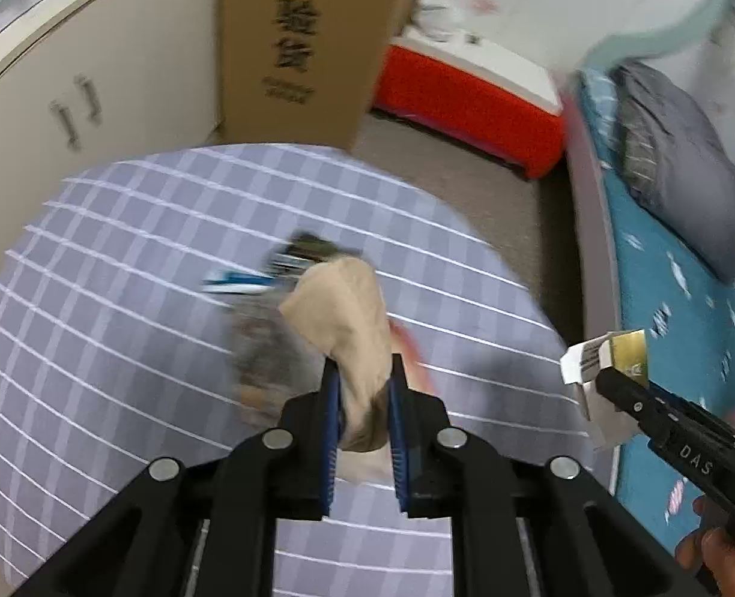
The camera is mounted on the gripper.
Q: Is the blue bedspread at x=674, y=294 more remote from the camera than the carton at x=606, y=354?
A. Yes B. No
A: A
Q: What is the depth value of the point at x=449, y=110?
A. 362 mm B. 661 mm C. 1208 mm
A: C
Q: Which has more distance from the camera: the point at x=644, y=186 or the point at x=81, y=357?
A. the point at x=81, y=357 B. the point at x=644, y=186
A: B
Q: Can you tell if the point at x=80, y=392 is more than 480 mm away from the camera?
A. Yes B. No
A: B
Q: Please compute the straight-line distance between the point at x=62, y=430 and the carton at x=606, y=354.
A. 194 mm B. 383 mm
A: B
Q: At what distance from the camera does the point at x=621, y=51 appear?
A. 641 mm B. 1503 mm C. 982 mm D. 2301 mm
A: C
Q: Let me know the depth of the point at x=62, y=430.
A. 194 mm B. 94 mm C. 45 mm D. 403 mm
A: A
